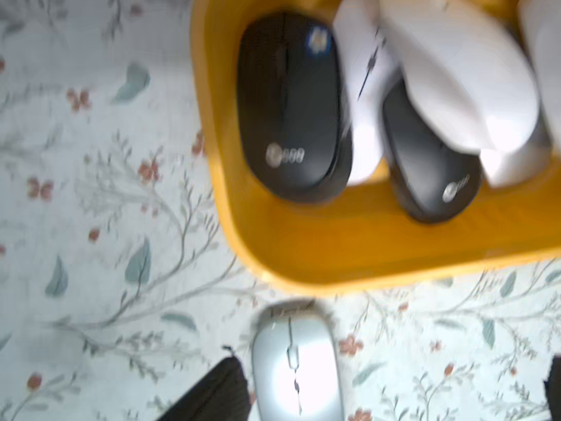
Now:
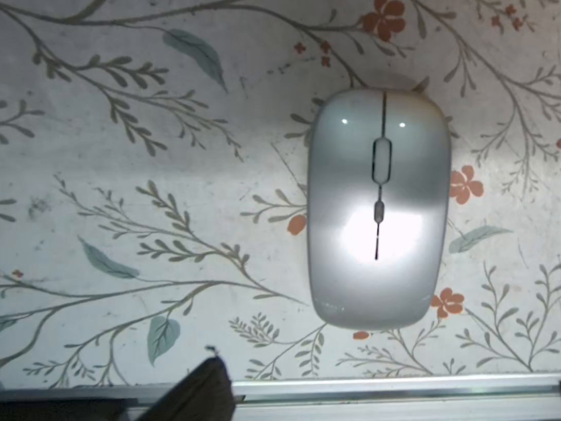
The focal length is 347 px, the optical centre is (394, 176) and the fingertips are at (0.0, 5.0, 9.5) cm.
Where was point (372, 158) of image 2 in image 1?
[287, 355]
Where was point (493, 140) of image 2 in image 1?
[361, 316]
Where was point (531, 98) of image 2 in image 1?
[376, 291]
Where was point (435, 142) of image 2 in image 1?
[323, 337]
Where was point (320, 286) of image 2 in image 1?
out of view
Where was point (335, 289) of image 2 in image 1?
out of view
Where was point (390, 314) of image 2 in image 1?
out of view
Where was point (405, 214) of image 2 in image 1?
[313, 381]
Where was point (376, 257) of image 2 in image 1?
[300, 411]
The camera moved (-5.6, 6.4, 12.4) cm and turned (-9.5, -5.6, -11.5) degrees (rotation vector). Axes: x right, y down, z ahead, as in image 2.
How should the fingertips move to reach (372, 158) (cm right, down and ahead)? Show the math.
In image 1: (287, 355)
Lens distortion: small, but non-square pixels can throw off triangulation
Estimated depth ≈ 12.5 cm
Right of the camera = (x - centre x) × depth / focal length = (372 - 394) × 12.5 / 347 = -0.8 cm
Down from the camera = (y - centre y) × depth / focal length = (158 - 176) × 12.5 / 347 = -0.6 cm
From the fingertips = (right, down, depth) - fingertips = (-0.8, -0.6, 12.5) - (0.0, 5.0, 9.5) = (-0.8, -5.6, 3.0) cm
Would closing now pinch that exact spot? no
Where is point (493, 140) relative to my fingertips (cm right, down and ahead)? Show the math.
In image 1: (361, 316)
Lens distortion: small
Without the rotation = (361, 316) rotated by (9.5, 5.6, 11.5) degrees = (376, 247)
Parallax in x = 376 - 493 = -117 px
Pixels from centre = 376 - 394 = -18 px
Depth = (focal length × move right - pixels from centre × move ahead) / parallax = (347 × (-5.6) - (-18) × 12.4) / (-117) = (-1943.2 - (-223.2)) / (-117) = -1720 / (-117) = 14.7 cm
Right of the camera = (x - centre x) × depth / focal length = (493 - 394) × 14.7 / 347 = 4.2 cm
Down from the camera = (y - centre y) × depth / focal length = (140 - 176) × 14.7 / 347 = -1.5 cm
From the fingertips = (right, down, depth) - fingertips = (4.2, -1.5, 14.7) - (0.0, 5.0, 9.5) = (4.2, -6.5, 5.2) cm
Would closing now pinch that exact spot? no
